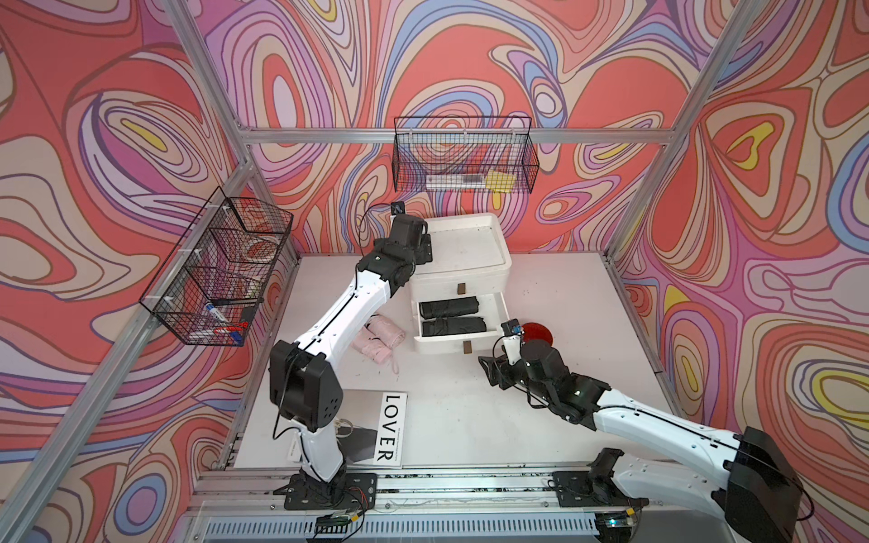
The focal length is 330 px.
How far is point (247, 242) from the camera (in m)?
0.880
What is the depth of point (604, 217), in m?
1.158
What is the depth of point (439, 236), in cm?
94.2
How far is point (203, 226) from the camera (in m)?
0.761
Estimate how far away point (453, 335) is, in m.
0.852
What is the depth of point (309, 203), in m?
1.098
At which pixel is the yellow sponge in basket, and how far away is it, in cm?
(503, 181), 92.6 cm
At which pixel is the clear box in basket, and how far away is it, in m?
(458, 181), 0.828 m
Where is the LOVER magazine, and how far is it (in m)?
(372, 427), 0.802 m
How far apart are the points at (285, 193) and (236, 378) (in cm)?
58.0
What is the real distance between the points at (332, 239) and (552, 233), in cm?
80.2
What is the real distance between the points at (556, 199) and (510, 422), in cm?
71.5
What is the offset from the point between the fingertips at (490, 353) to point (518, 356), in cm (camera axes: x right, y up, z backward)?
4.5, 1.1, 9.3
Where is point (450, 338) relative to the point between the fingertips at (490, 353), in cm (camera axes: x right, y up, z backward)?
-9.8, 3.1, -2.9
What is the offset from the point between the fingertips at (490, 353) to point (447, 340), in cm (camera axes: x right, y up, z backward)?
-10.5, 2.7, -3.2
